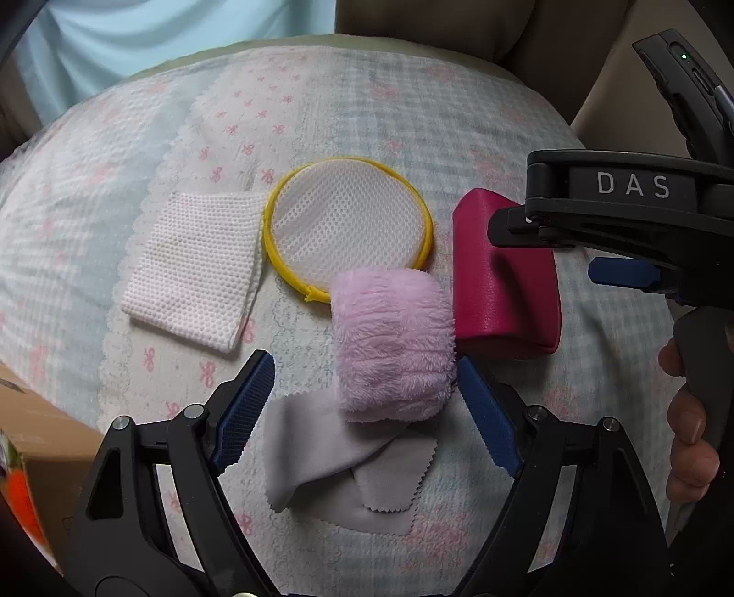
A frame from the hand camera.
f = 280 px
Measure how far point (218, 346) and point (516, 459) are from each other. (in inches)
6 inches
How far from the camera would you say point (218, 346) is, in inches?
6 inches
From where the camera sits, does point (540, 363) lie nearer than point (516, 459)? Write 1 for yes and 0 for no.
0
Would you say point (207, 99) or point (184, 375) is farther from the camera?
Point (207, 99)
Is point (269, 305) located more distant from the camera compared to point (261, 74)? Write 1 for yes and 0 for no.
0
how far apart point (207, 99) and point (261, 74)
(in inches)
3 inches
